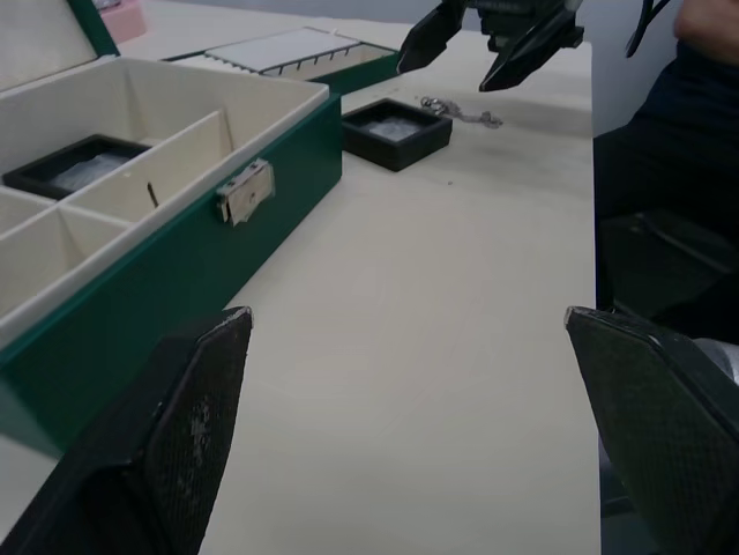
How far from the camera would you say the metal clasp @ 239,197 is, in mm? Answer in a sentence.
The distance between the lens and the metal clasp @ 239,197 is 194 mm.
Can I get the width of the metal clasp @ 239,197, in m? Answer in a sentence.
To grasp the metal clasp @ 239,197, the gripper must open about 0.016 m.
